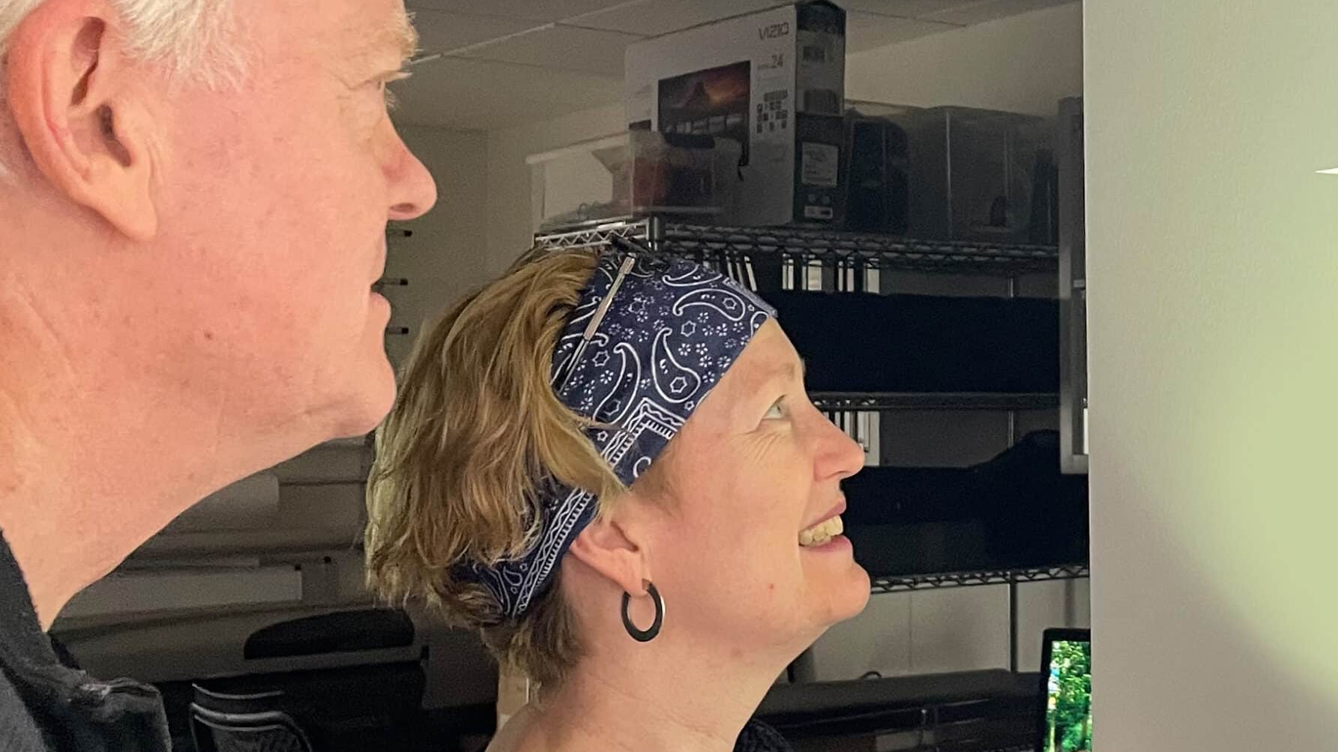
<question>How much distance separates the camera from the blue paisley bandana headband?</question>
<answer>Its depth is about 1.44 m.</answer>
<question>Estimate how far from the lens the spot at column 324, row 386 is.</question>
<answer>Approximately 1.11 m.</answer>
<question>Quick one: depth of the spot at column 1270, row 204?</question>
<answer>Roughly 1.52 m from the viewpoint.</answer>
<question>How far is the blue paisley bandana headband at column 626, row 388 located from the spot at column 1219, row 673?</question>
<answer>I get 0.37 m.</answer>
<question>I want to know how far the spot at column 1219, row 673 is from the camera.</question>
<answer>1.54 m.</answer>
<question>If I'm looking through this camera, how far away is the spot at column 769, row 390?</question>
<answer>About 1.46 m from the camera.</answer>
